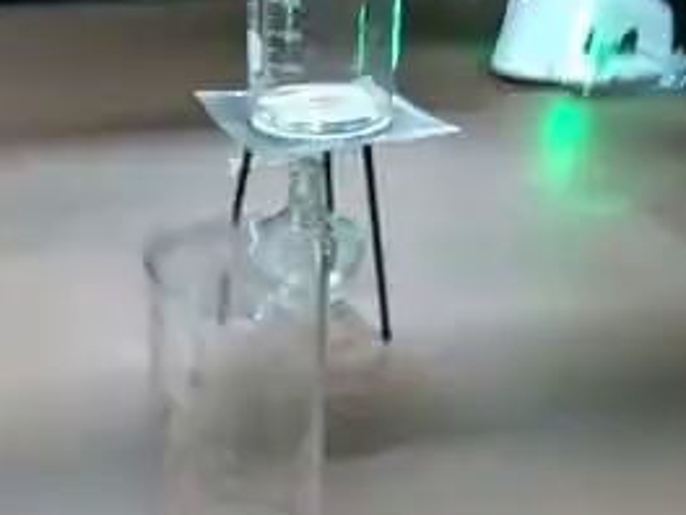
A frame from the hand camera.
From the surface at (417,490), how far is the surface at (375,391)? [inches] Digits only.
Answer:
3.8
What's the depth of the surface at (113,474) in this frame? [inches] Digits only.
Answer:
19.6
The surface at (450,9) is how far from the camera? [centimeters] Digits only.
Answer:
162.9
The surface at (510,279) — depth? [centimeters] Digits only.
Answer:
73.1
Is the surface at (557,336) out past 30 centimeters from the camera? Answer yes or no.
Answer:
yes
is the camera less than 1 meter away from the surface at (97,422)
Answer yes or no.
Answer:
yes
